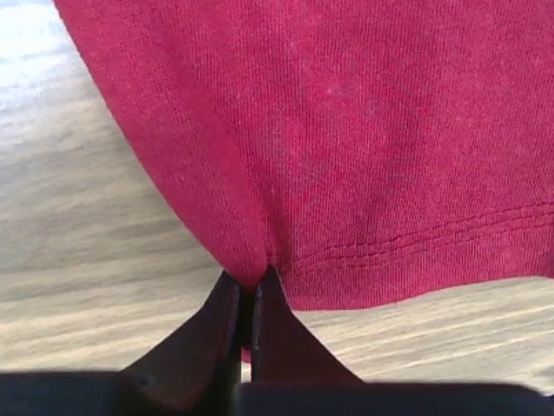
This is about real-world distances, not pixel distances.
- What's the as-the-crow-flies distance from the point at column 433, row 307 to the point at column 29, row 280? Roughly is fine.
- around 12 centimetres
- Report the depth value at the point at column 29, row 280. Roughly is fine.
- around 15 centimetres
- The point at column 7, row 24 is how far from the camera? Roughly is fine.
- around 11 centimetres
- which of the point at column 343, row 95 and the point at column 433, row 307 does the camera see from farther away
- the point at column 433, row 307
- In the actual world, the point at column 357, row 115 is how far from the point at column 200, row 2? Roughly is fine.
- around 4 centimetres
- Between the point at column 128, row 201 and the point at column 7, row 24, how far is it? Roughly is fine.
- around 5 centimetres
